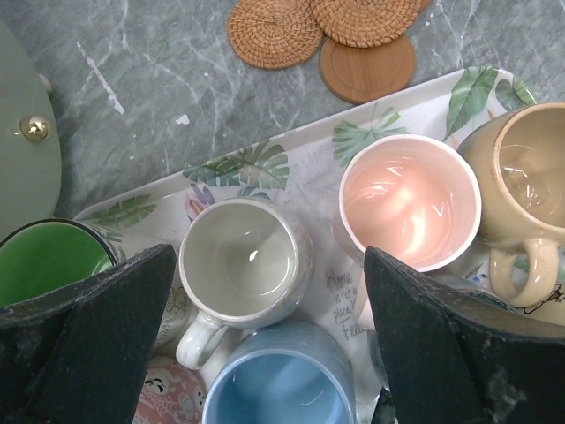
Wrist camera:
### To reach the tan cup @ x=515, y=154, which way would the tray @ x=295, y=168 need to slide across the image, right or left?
Right

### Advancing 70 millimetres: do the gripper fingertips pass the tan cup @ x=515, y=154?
No

